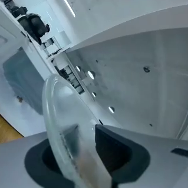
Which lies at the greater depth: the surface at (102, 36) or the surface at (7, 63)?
the surface at (102, 36)
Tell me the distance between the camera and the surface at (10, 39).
12.2cm
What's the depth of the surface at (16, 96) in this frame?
30.5cm
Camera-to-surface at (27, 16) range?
77.0cm
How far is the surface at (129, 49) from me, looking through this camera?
224.8cm
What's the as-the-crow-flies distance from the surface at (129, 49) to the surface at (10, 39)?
269.3cm
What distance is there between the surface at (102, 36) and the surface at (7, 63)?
185.3cm
